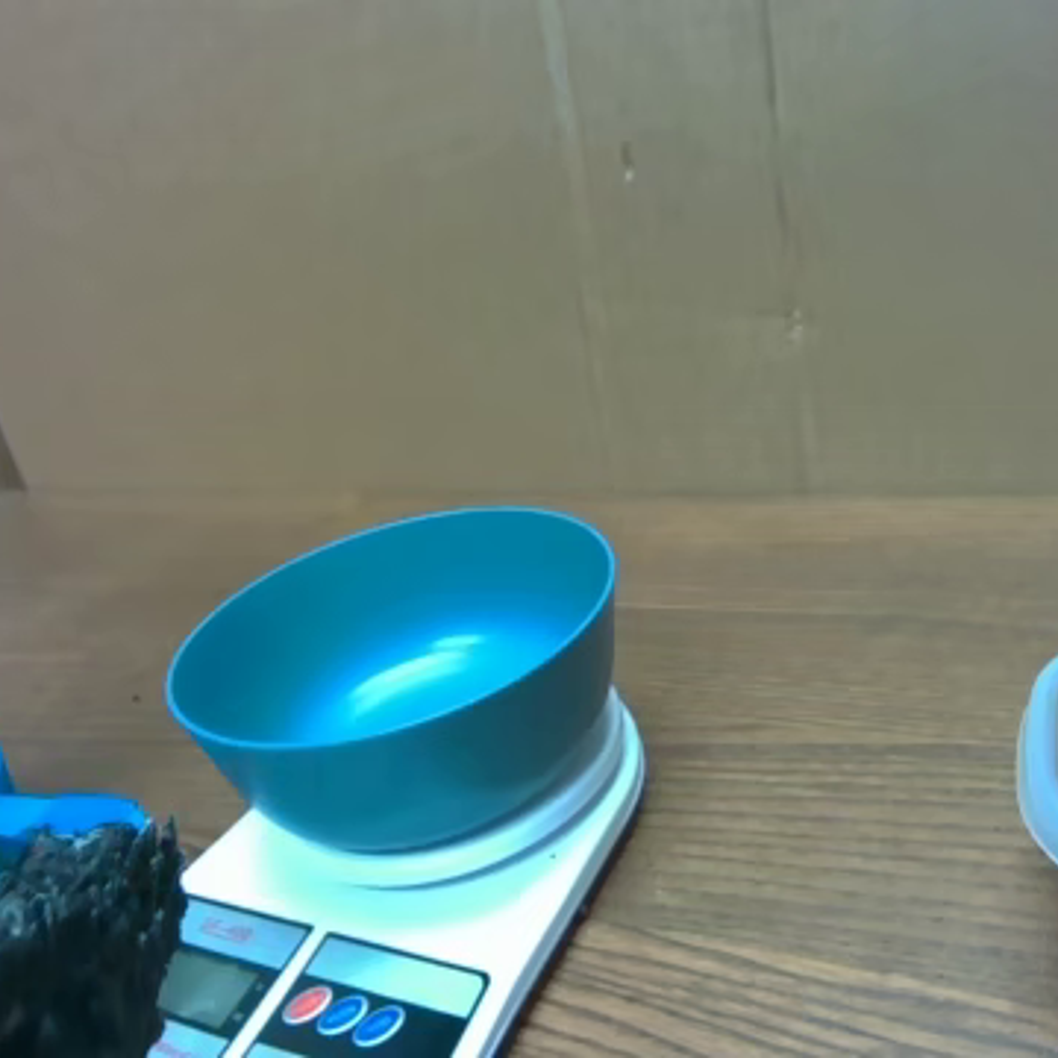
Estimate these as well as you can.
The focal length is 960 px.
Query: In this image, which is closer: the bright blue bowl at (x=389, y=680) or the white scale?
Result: The white scale, it seems.
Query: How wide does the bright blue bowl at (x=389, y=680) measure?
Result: Something like 137 millimetres.
